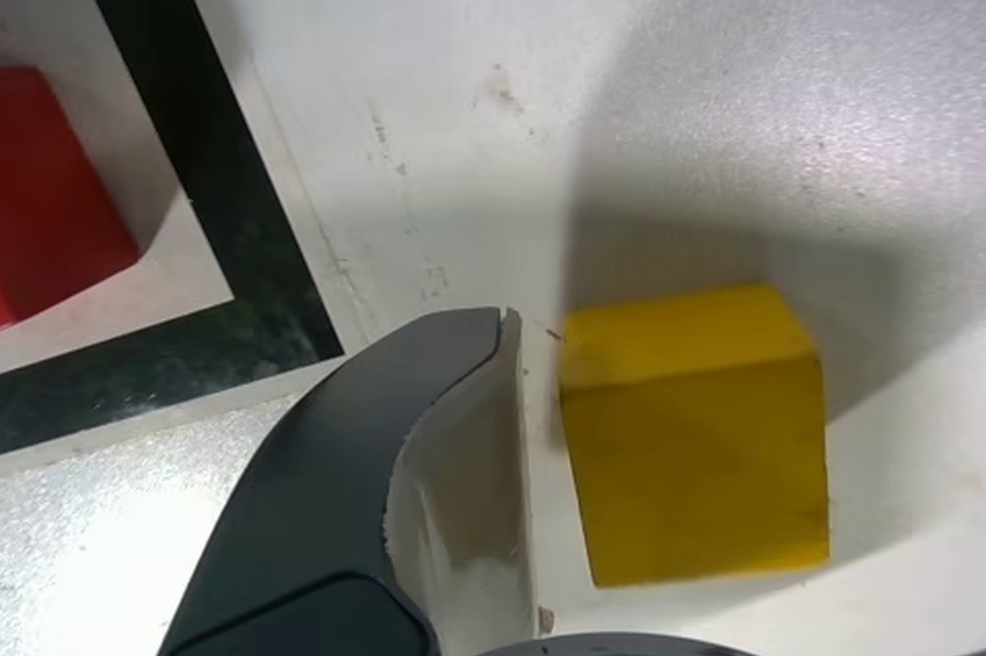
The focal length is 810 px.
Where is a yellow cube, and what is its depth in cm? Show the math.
Location: (692, 393)
Endpoints: (569, 447), (823, 422)
Size in the image = √((823 - 569)² + (447 - 422)²) = 255 px
Actual size ≈ 3.8 cm
Distance = focal length × actual size / size in the image = 810 × 3.8 / 255 = 12.1 cm
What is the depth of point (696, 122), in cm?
14.2
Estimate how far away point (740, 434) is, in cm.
12.2
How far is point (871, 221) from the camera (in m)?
0.146
